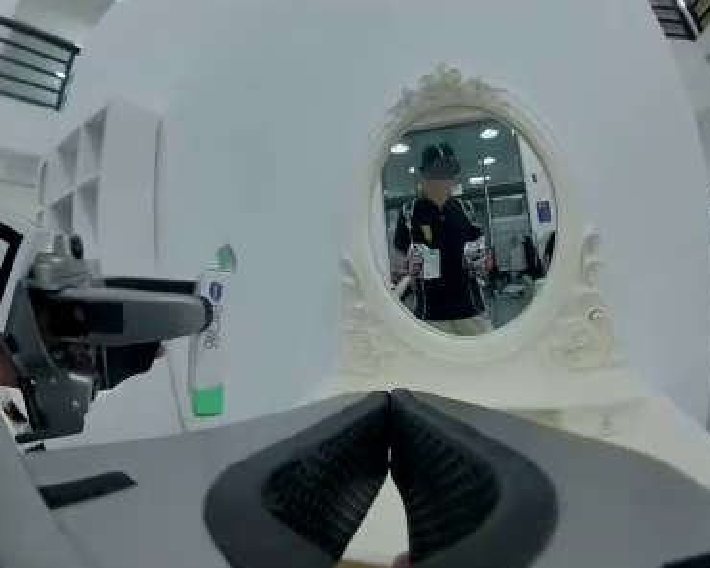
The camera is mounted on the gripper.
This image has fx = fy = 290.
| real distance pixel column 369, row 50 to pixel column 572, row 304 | 0.882 m |
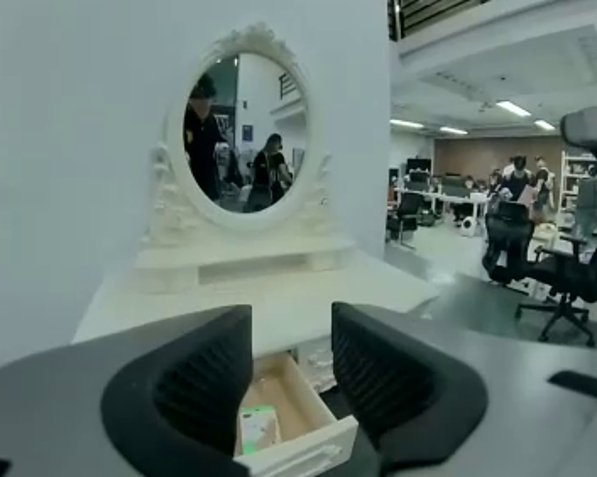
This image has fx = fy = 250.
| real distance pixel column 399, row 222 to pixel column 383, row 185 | 3.671 m |
